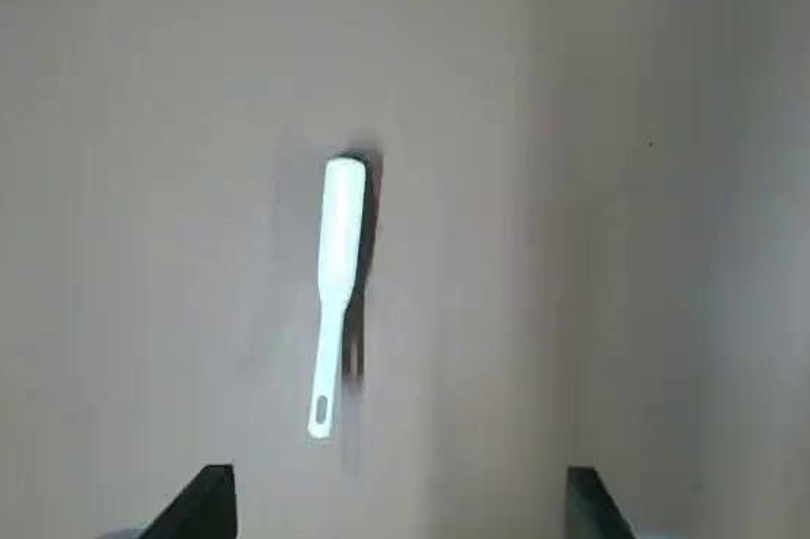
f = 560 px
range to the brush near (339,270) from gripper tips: 17.0 in
